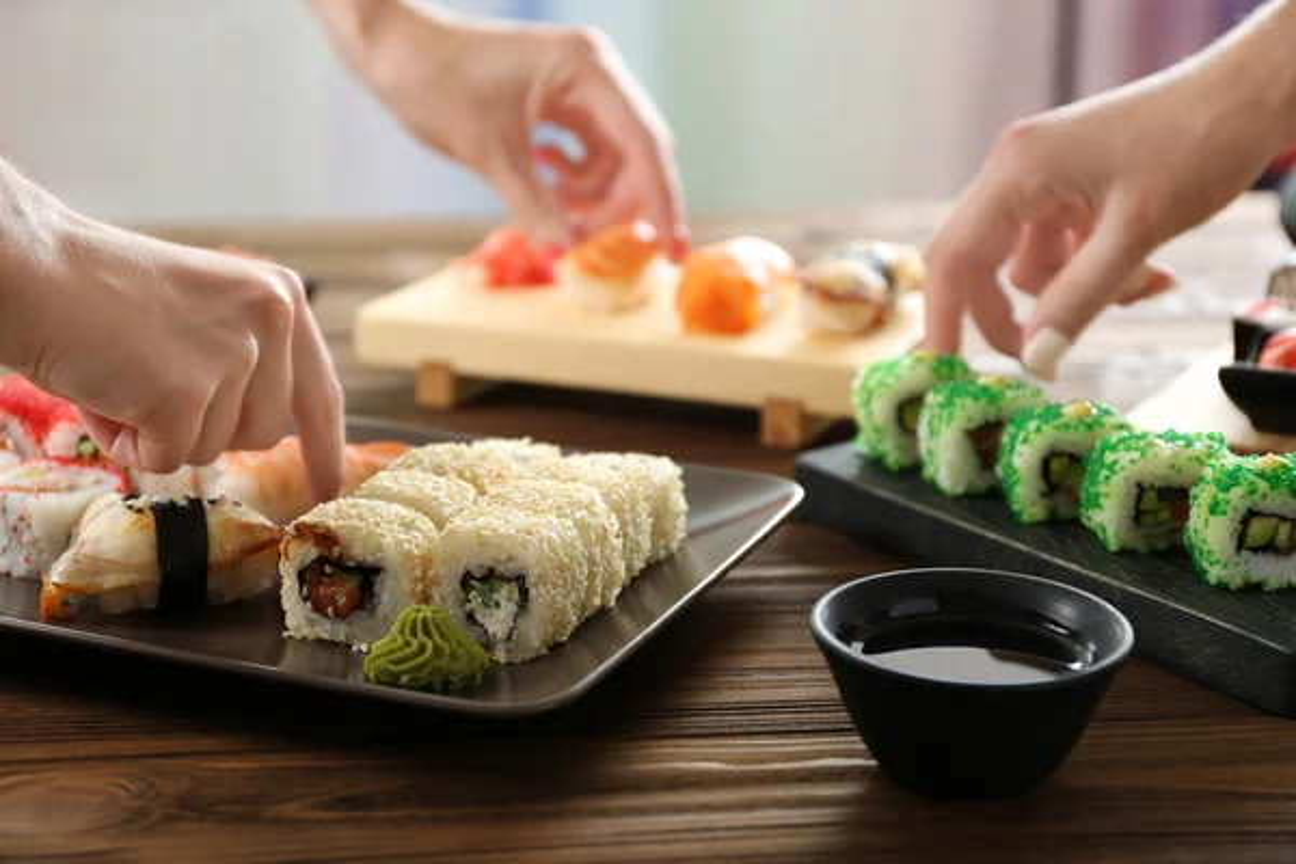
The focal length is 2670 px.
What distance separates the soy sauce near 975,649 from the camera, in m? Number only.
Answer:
0.726
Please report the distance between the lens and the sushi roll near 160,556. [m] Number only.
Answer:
0.796
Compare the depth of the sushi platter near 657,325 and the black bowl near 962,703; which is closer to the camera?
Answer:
black bowl
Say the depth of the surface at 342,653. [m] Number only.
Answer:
0.769
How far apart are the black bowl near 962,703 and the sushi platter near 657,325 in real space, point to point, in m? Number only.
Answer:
0.429
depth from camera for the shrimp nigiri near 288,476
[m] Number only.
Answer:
0.881
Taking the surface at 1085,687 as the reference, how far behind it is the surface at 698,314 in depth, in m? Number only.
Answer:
0.384
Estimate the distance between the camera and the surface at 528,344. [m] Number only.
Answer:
1.085
